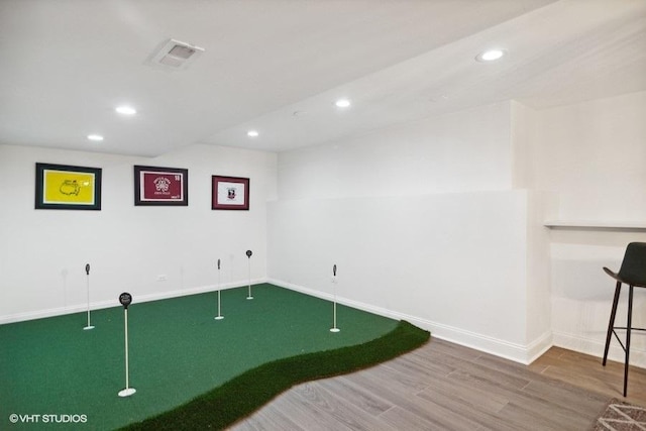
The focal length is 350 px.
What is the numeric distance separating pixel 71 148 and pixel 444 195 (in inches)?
190

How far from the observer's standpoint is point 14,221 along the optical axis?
436 centimetres

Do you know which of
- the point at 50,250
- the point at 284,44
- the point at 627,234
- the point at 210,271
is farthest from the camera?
the point at 210,271

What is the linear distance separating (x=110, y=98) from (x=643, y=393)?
477 centimetres

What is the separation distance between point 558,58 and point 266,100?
216cm

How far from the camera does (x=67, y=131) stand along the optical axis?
144 inches

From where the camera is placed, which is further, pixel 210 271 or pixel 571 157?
pixel 210 271

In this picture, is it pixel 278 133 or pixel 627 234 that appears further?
pixel 278 133

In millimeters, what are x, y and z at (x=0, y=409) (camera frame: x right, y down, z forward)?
(-2293, 1378, 2479)

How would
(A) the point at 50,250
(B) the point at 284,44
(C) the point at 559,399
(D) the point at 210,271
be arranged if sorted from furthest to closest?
1. (D) the point at 210,271
2. (A) the point at 50,250
3. (C) the point at 559,399
4. (B) the point at 284,44

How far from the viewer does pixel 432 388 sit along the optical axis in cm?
288

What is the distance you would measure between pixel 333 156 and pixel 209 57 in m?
3.63

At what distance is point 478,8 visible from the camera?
152 centimetres

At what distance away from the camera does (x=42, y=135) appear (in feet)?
12.6

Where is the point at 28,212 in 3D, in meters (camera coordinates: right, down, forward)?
(-3.75, -0.04, 4.44)

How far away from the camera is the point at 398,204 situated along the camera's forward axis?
443 cm

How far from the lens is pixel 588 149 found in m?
3.52

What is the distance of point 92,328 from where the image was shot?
410 centimetres

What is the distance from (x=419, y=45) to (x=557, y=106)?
8.77 feet

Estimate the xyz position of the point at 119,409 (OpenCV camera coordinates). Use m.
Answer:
(-1.45, 1.38, 2.48)

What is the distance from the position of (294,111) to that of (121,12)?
2520mm

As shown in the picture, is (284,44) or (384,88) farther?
(384,88)

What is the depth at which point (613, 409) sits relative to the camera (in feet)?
8.40
